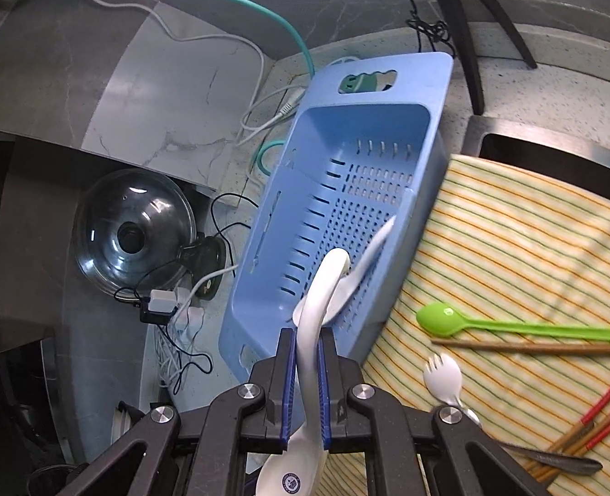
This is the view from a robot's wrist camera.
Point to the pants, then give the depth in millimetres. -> pants not visible
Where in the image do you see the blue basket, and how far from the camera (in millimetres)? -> column 350, row 138, 321mm
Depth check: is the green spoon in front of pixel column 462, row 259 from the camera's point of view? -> yes
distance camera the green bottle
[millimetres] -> not in frame
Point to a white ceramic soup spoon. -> column 311, row 334
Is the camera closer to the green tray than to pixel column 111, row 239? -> green tray not found
